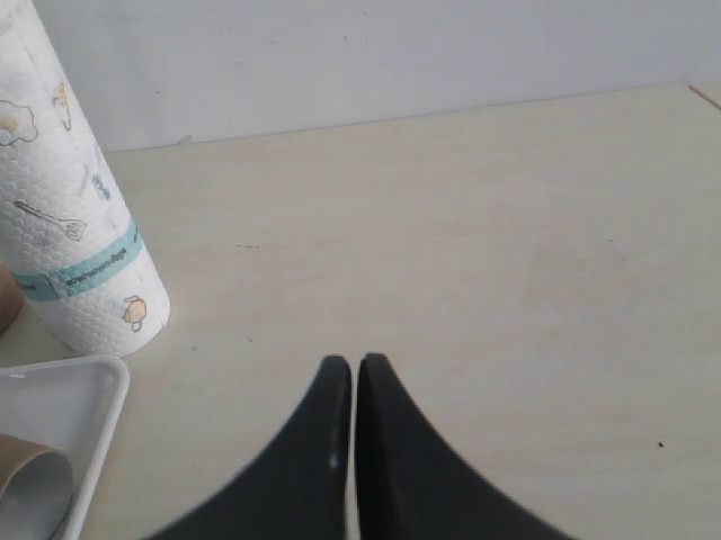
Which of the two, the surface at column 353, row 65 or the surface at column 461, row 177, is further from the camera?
surface at column 353, row 65
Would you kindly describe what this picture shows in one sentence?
A gripper's dark fingers point over a mostly empty, light wood-toned tabletop, with a printed paper towel roll and a light-coloured tray holding a brownish cylindrical object at the left.
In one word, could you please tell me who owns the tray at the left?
Unknown
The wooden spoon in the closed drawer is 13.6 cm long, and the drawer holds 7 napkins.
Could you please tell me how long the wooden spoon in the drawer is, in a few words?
13.6 cm long
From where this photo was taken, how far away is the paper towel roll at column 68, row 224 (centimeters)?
33.3
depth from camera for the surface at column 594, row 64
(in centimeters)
63.6
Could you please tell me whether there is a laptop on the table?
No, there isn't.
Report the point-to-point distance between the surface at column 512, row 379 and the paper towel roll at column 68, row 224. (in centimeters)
28.2
